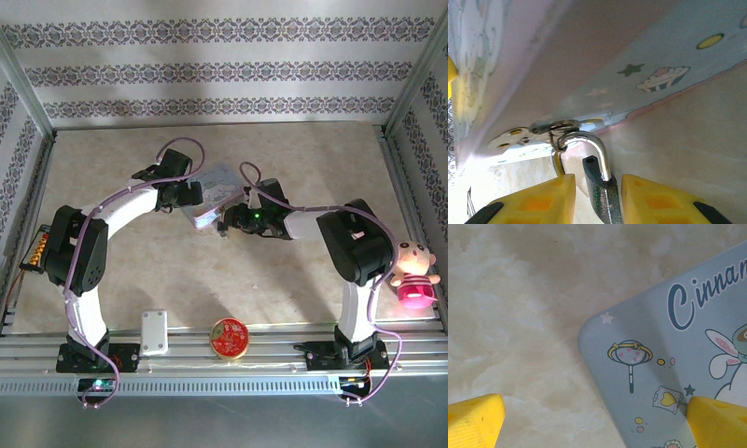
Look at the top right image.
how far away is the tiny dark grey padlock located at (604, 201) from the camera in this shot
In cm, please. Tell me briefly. It's roughly 10.0 cm from the lens.
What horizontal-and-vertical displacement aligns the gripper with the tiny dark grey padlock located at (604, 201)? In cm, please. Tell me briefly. That's 0.3 cm to the right and 1.4 cm down.
